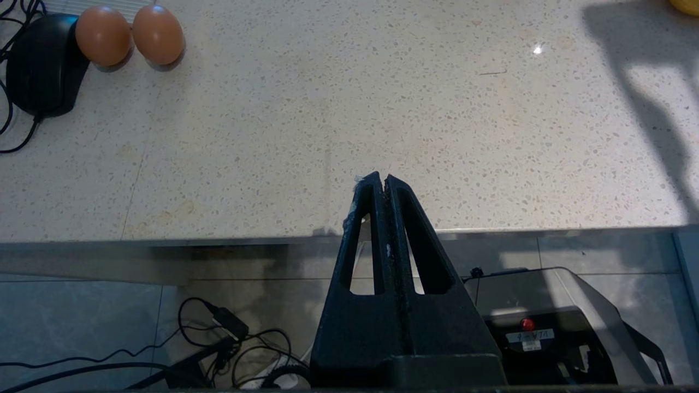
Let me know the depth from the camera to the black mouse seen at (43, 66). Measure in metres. 0.353 metres, roughly.
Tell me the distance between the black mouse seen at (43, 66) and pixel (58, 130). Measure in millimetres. Roughly 65 millimetres in a straight line.
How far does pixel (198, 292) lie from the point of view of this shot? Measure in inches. Looks like 45.9 inches.
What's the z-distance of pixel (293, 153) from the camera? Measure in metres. It's about 0.331 metres away.
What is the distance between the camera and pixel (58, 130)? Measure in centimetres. Roughly 36.0 centimetres.
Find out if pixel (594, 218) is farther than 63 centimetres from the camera No
